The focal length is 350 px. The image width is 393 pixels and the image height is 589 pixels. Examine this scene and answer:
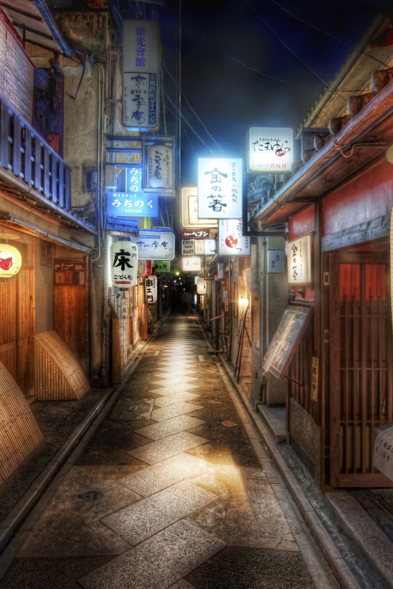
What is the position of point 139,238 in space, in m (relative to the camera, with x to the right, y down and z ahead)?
(-2.71, -2.65, 16.33)

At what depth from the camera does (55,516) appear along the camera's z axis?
18.4ft

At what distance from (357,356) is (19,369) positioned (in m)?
9.50

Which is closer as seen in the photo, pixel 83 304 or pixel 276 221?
pixel 276 221

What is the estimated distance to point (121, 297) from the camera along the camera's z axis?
1648 centimetres

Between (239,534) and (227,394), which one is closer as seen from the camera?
(239,534)

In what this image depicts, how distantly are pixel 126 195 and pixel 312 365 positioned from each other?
1020 cm

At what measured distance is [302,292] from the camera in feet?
23.7

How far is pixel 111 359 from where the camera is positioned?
13.9 m

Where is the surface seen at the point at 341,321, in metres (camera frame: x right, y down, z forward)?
(2.61, 0.48, 6.21)

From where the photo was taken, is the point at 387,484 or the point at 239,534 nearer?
the point at 239,534

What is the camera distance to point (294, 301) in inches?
297

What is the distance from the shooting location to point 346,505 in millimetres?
5520

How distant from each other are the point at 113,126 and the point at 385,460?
49.4ft

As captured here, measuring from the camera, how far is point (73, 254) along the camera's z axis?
13.4 m

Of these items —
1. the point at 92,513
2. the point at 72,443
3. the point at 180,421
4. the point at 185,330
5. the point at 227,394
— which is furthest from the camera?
the point at 185,330

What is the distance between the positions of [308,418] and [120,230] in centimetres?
1014

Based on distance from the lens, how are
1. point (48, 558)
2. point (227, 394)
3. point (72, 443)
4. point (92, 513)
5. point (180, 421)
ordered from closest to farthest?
point (48, 558)
point (92, 513)
point (72, 443)
point (180, 421)
point (227, 394)

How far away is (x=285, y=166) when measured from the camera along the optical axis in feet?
31.6

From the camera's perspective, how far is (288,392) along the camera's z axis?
800cm

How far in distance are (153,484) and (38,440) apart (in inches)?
129

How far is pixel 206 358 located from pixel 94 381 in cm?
779

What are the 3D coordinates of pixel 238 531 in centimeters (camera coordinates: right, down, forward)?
(63, 357, 520)
